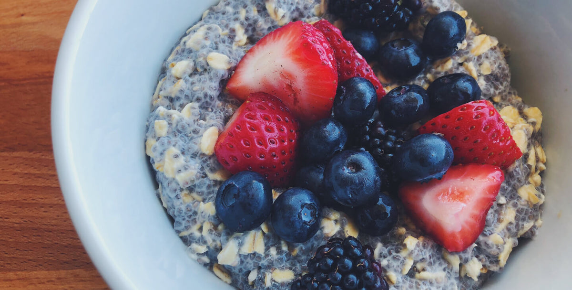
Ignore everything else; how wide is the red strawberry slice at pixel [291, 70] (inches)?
1.1 in.
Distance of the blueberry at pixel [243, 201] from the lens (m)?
0.157 m.
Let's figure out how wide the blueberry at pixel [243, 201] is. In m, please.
0.016 m.
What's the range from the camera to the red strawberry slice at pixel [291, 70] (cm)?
17.5 cm.
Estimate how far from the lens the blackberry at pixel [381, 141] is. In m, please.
0.173 m.
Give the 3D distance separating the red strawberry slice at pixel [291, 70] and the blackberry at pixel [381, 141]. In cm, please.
3.3 cm.
